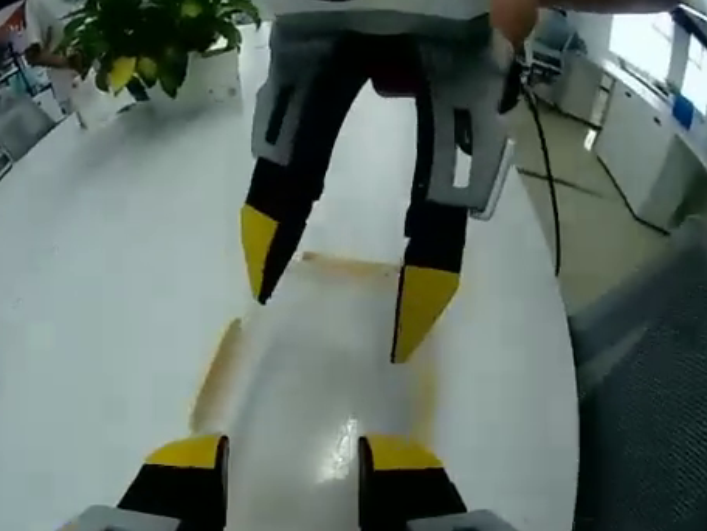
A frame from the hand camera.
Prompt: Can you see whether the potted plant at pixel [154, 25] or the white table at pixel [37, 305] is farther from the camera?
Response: potted plant

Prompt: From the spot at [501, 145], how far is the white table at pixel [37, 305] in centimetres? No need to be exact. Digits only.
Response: 45

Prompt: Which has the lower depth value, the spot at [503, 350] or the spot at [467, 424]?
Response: spot at [467, 424]

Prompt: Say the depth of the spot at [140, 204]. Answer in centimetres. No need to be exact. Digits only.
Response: 35

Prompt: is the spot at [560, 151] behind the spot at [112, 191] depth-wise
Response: yes

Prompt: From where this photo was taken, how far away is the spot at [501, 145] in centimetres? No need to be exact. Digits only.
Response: 10

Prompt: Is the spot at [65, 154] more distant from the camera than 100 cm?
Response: no

